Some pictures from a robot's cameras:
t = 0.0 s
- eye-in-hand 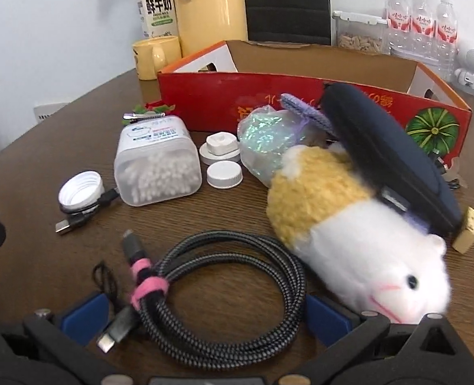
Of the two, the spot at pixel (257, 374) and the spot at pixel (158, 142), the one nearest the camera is the spot at pixel (257, 374).
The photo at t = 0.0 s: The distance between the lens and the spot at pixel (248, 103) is 289 millimeters.
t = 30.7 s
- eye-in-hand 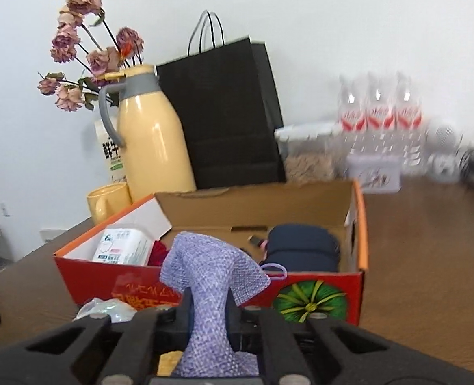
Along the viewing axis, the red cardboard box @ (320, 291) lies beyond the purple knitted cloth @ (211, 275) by 79 millimeters.
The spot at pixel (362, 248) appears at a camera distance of 211 millimeters.
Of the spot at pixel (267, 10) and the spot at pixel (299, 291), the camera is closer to the spot at pixel (299, 291).
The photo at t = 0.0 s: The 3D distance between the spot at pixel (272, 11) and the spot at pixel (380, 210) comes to 603 millimeters.
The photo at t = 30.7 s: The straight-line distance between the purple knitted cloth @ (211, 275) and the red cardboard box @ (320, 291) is 111 millimeters.
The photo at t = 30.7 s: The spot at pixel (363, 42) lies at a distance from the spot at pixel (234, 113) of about 333 millimeters.
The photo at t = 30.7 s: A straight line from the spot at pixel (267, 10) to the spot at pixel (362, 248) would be 616 millimeters long.
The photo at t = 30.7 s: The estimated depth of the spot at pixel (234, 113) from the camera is 613 millimeters.
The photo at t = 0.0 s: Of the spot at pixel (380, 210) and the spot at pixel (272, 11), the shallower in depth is the spot at pixel (380, 210).
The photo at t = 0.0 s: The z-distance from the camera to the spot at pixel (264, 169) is 223 millimeters.
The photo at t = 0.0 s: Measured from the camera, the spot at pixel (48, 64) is 969 millimeters away.
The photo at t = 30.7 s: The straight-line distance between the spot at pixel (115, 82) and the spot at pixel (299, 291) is 609 millimeters.
